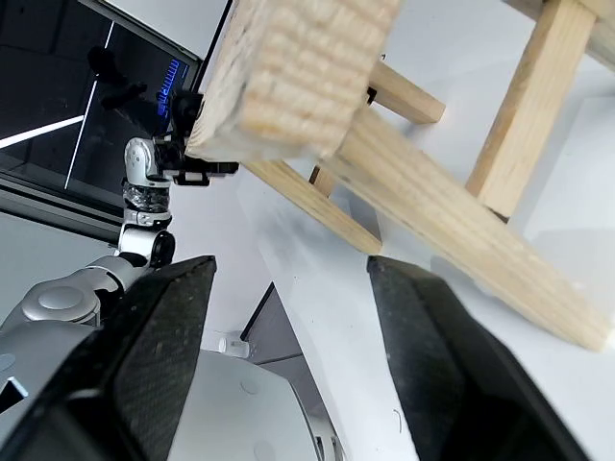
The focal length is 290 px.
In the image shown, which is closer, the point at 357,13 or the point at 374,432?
the point at 357,13

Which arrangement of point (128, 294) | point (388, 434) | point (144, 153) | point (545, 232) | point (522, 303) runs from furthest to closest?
point (144, 153)
point (388, 434)
point (545, 232)
point (522, 303)
point (128, 294)

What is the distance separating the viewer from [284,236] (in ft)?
1.812

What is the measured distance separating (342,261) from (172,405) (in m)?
0.327

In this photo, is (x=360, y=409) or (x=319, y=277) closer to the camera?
(x=360, y=409)

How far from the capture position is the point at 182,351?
7.7 centimetres

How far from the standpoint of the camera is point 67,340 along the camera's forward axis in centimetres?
24.5

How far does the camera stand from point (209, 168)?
1.275 feet

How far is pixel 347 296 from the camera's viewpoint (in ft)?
1.181

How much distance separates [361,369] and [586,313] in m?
0.200

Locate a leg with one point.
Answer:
[538,97]

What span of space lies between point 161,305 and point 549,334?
0.751 feet

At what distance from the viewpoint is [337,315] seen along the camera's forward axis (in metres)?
0.364

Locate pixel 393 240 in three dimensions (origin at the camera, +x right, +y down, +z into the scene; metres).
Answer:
(0.103, -0.007, 0.324)

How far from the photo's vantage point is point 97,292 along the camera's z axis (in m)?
0.366

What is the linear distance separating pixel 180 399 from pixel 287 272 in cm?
42.4

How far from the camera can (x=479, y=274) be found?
0.130m

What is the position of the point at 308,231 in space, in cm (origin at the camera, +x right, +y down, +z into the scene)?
(1.3, -2.5, 48.4)
